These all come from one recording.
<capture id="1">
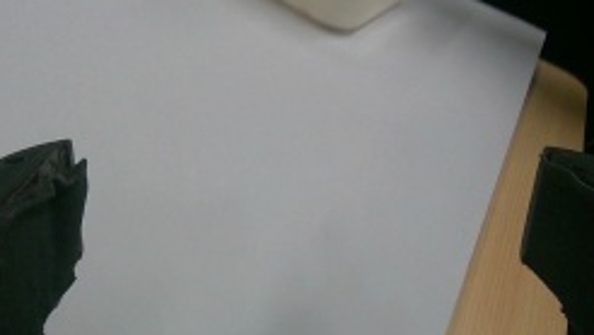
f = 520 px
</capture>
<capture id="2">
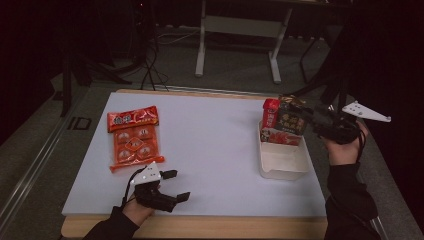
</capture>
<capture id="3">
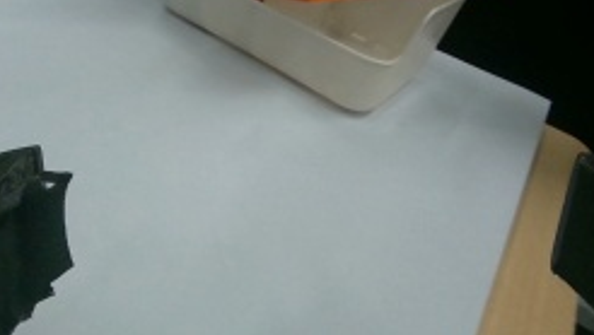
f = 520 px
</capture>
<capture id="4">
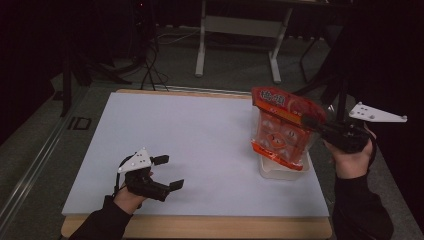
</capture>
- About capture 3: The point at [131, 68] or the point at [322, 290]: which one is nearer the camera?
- That's the point at [322, 290].
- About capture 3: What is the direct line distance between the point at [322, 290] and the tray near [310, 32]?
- Around 7.7 inches, point to point.
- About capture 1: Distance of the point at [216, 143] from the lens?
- Maybe 9.4 inches.
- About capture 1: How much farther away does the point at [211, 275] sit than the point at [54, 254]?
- The point at [211, 275] is 4.2 inches farther back.
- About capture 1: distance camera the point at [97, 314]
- 6.4 inches, roughly.
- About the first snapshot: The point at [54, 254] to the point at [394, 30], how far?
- roughly 14.0 inches
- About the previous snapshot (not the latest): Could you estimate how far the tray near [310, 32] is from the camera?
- The depth is 14.8 inches.
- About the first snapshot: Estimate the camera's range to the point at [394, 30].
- 15.6 inches.
